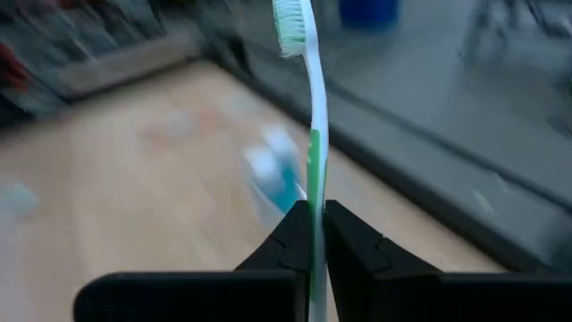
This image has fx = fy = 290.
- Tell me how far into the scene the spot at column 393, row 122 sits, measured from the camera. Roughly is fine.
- ~6 feet.
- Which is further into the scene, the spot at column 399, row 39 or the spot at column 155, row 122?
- The spot at column 399, row 39.
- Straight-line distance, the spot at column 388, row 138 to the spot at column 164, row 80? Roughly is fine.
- ~5 feet.
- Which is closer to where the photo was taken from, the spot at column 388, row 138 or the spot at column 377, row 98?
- The spot at column 388, row 138.
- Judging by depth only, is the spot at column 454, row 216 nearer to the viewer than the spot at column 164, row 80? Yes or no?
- Yes.
